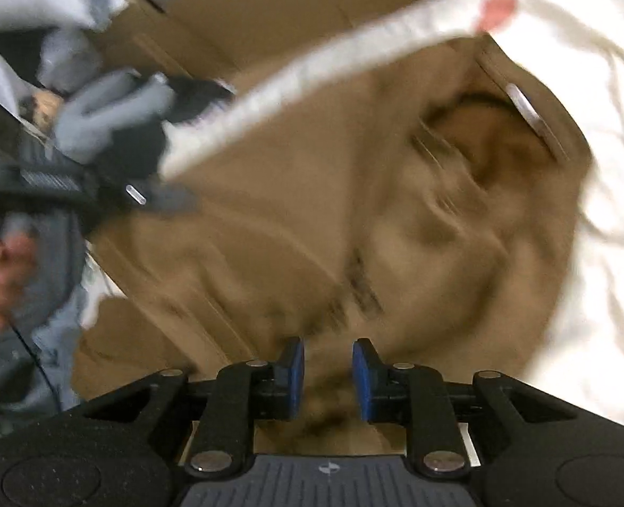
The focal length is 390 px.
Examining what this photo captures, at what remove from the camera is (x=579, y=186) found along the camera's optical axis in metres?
0.18

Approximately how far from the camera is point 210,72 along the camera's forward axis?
2.447 ft

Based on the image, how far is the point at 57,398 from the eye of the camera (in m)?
0.48

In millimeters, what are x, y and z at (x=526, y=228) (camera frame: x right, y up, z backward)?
(119, 14, -196)

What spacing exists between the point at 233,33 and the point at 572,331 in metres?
0.69

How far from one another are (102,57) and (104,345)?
657 mm

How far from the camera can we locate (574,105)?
0.22m

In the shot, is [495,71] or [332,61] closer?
[495,71]

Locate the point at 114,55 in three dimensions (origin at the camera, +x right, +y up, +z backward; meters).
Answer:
(-0.448, 0.441, -0.726)

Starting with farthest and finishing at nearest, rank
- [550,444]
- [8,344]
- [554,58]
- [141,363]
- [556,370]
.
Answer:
[8,344]
[141,363]
[554,58]
[556,370]
[550,444]

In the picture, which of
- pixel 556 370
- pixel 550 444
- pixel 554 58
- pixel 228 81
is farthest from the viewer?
pixel 228 81

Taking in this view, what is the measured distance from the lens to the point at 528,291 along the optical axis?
18.0 centimetres

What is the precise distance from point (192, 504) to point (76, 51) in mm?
903

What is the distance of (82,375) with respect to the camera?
48.1 centimetres

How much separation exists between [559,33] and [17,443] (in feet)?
1.28

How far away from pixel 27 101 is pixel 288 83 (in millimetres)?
687

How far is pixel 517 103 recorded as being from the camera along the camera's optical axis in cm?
23.5

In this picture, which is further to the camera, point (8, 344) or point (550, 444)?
point (8, 344)

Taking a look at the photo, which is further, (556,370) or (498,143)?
(498,143)

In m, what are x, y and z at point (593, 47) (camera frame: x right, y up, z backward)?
(0.217, 0.162, -0.218)

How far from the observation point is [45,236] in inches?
26.31

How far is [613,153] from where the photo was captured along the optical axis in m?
0.19

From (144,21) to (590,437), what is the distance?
85.7cm
